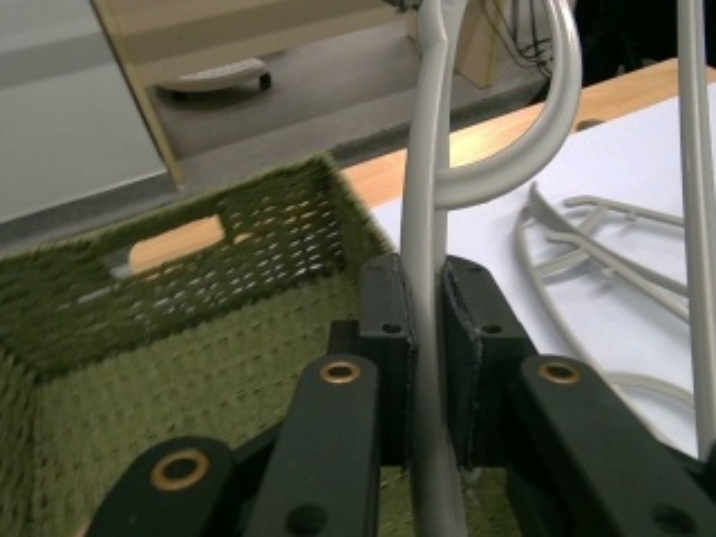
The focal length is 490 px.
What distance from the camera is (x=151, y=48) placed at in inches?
48.04

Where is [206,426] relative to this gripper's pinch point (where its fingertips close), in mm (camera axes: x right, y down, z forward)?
(-115, 100, 220)

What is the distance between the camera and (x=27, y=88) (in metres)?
1.14

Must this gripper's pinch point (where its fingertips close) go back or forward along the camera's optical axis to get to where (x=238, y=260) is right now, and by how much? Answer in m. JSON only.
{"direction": "forward", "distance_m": 0.260}

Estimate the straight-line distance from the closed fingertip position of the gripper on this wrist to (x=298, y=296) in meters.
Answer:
0.29

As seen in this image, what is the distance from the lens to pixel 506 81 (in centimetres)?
188.5

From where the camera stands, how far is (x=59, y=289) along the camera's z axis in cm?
32.8

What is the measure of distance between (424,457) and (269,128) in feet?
5.58

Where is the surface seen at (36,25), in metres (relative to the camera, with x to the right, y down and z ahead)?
(-0.704, -0.533, 1.075)

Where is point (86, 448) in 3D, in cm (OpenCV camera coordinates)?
(-18.3, 12.1, 32.9)

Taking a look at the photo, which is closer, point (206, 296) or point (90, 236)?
point (90, 236)

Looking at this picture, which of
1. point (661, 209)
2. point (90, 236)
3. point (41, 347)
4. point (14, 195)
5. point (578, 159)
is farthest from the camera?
point (14, 195)

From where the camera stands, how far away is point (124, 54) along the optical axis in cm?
120.2

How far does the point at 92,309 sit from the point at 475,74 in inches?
70.50

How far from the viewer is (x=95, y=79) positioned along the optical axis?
1.19 metres

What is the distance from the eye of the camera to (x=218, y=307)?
38.8 centimetres

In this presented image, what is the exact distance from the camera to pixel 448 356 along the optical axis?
89mm

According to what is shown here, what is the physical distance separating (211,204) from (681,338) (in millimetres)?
358

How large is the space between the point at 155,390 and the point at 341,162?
134.1 cm

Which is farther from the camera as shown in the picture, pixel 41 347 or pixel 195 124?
pixel 195 124

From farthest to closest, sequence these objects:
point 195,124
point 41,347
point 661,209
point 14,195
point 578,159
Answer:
point 195,124 > point 14,195 > point 578,159 > point 661,209 > point 41,347

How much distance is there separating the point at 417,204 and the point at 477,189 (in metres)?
0.02

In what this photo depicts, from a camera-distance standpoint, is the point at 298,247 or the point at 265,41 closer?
the point at 298,247

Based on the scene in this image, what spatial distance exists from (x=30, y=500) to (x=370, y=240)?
26.6cm

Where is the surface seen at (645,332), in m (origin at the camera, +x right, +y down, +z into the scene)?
(0.220, 0.049, 0.364)

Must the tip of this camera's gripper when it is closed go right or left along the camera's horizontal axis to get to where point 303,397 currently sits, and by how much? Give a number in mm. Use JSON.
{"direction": "left", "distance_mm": 20}

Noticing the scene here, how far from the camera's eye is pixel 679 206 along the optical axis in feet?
1.48
